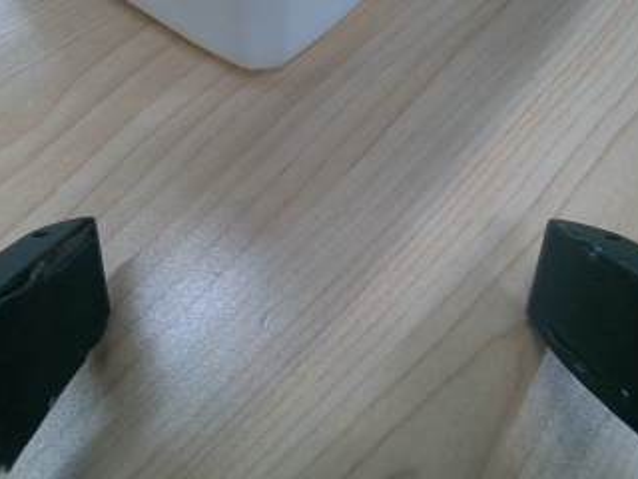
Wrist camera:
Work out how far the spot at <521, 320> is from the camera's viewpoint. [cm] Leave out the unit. 10.2
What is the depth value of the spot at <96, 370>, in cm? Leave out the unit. 9.0
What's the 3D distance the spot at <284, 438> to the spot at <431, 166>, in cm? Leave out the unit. 7.6
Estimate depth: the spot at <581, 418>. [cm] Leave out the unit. 9.5
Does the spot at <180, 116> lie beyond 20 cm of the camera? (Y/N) N.
